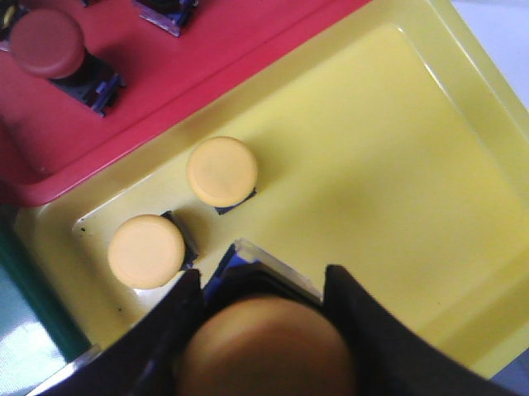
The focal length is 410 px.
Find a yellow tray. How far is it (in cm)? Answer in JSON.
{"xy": [384, 131], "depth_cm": 30.3}
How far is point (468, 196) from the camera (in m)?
0.30
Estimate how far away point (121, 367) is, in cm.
6.9
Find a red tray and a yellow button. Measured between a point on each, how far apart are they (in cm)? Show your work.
Red tray: pixel (58, 142), depth ~ 28.6 cm
Yellow button: pixel (221, 165), depth ~ 21.8 cm
Gap in the image plane ~ 12.2 cm
Depth gap = 28.6 - 21.8 = 6.8 cm
Distance = sqrt(gap in the image plane**2 + depth gap**2) = sqrt(12.2**2 + 6.8**2) = 14.0 cm
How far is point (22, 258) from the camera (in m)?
0.22
